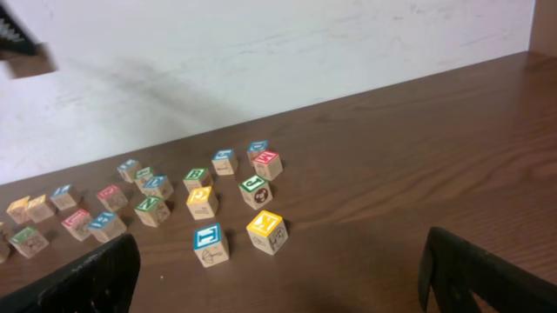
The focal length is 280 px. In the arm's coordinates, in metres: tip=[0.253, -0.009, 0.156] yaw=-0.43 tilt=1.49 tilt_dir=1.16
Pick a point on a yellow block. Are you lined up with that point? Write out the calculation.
Yellow block: at (265, 222)
Where the gripper would land if it went straight down: below the image
Offset right in the image ≈ -0.044 m
Offset up in the image ≈ 0.161 m
Image right, in the arm's axes = (cos(yaw), sin(yaw)) = (cos(-0.43), sin(-0.43)) = (0.909, -0.417)
Image up, in the arm's axes = (-sin(yaw), cos(yaw)) = (0.417, 0.909)
Move = offset right * image right + offset up * image up = -0.044 * (0.909, -0.417) + 0.161 * (0.417, 0.909) = (0.027, 0.165) m
Goal = tip + move = (0.253, -0.009) + (0.027, 0.165) = (0.280, 0.156) m
Distance to move = sqrt(0.027^2 + 0.165^2) = 0.167 m
Lined up (within 0.02 m)? 0.167 >= 0.02, so no
